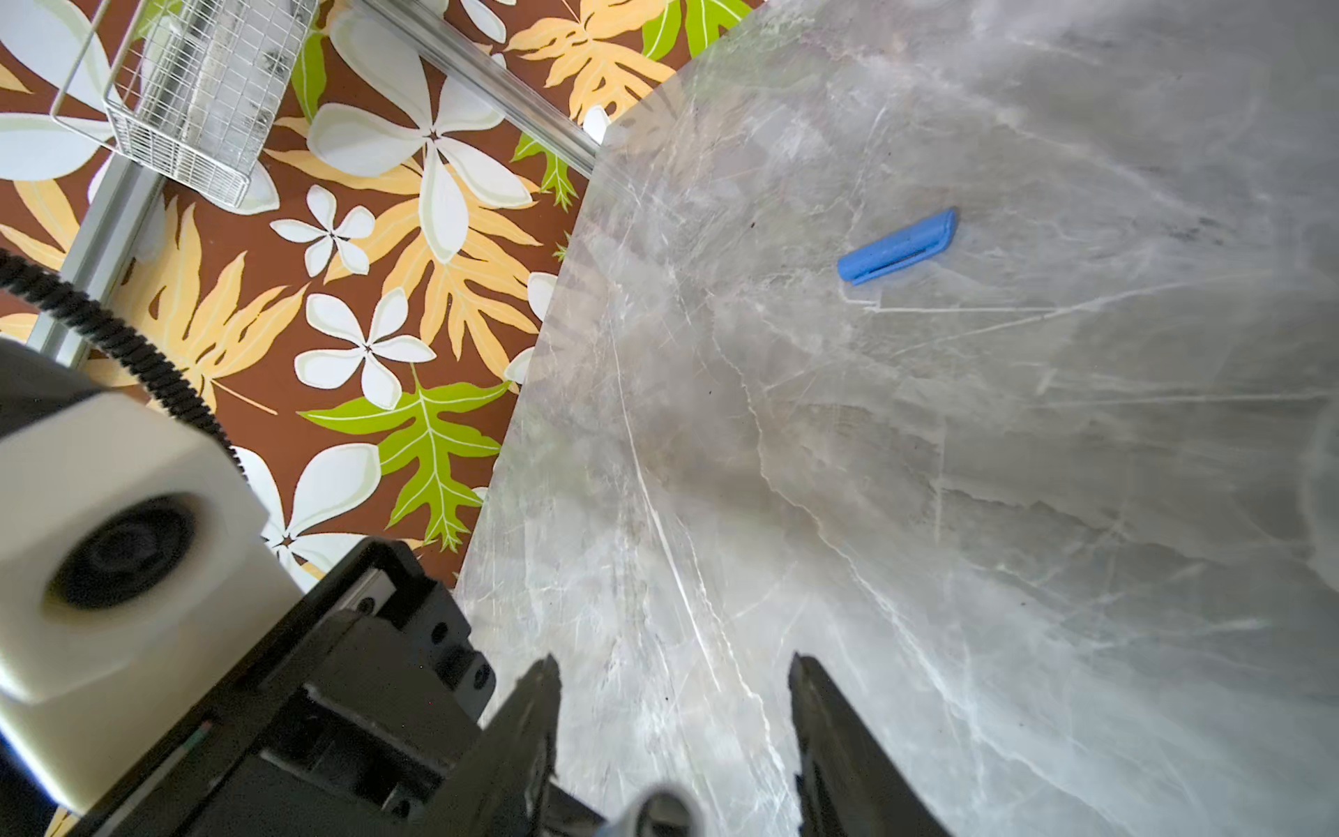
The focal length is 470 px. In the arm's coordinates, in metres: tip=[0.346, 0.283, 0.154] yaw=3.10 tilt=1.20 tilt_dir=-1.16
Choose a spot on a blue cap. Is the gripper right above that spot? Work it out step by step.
Blue cap: at (899, 245)
Going straight down, the gripper lands at: (956, 701)
Gap right in the picture: about 0.033 m (measured parallel to the ground, though from here the point appears left of the landing spot)
Gap up in the picture: about 0.187 m
Picture right, in the arm's axes = (cos(yaw), sin(yaw)) = (cos(3.10), sin(3.10)) = (-0.999, 0.042)
Picture up, in the arm's axes = (-sin(yaw), cos(yaw)) = (-0.042, -0.999)
Move = gap right * picture right + gap up * picture up = 0.033 * (-0.999, 0.042) + 0.187 * (-0.042, -0.999) = (-0.041, -0.185) m
New position = tip + move = (0.346, 0.283) + (-0.041, -0.185) = (0.305, 0.098) m
Distance to move = sqrt((-0.041)^2 + (-0.185)^2) = 0.189 m
Lined up (within 0.02 m)? 0.189 >= 0.02, so no
